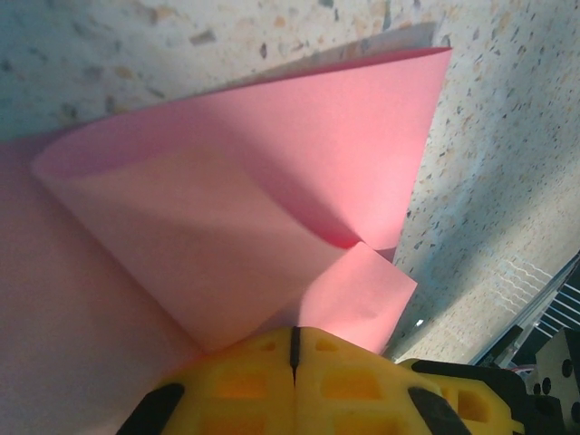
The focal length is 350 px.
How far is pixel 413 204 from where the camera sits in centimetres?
10.2

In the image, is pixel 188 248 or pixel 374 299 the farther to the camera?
pixel 374 299

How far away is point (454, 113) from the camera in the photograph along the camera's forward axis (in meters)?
0.092

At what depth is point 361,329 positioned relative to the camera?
0.397 feet

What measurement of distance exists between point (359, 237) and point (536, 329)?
2.403 feet

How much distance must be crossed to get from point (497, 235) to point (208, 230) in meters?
0.167

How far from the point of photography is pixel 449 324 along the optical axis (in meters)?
0.210

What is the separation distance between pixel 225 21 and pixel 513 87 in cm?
9.8

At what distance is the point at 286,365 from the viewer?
6.9cm

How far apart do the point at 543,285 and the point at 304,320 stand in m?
0.445

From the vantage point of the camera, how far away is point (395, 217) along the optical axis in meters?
0.096

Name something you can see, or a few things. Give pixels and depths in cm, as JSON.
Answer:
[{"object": "paper", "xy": [271, 182], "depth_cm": 6.3}]

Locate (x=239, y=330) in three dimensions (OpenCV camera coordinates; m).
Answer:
(-0.011, 0.026, 0.080)

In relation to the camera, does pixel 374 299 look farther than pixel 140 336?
Yes

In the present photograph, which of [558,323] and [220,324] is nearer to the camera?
[220,324]

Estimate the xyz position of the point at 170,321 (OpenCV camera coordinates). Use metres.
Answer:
(-0.023, 0.020, 0.067)

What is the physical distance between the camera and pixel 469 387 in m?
0.127

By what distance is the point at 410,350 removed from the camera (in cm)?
18.2
